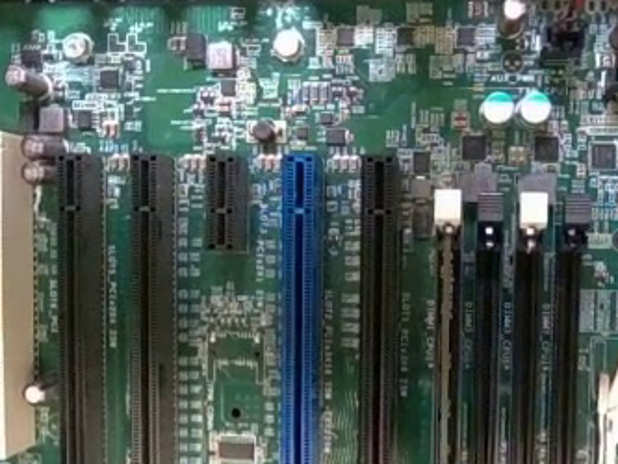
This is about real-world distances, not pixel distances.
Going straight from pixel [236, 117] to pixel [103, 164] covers 3.9 centimetres.
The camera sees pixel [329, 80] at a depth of 20.0 centimetres.
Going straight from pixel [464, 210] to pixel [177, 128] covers 8.2 centimetres.
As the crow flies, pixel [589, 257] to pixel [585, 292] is 0.9 centimetres.
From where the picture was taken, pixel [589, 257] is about 18.5 centimetres away.
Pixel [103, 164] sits 21.1 centimetres from the camera.
